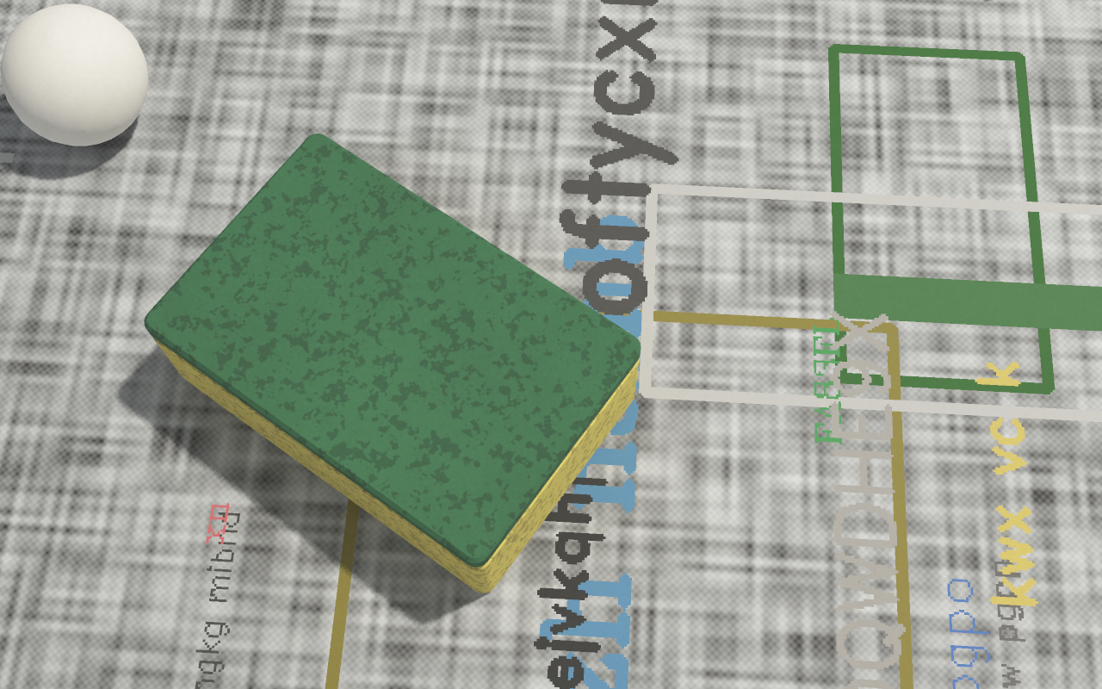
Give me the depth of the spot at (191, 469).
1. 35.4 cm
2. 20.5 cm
1.
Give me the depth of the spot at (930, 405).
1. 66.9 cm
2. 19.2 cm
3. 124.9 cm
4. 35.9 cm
4.
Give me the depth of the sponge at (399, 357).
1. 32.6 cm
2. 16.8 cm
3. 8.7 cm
1.
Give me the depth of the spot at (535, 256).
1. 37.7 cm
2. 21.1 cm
1.
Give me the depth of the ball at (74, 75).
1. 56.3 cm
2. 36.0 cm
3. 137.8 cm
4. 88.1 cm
2.
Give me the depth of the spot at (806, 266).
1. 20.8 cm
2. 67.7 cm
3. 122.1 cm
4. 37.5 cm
4.
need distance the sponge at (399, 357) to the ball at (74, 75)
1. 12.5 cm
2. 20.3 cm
1.
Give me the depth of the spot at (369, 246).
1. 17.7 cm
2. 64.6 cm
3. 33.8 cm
3.
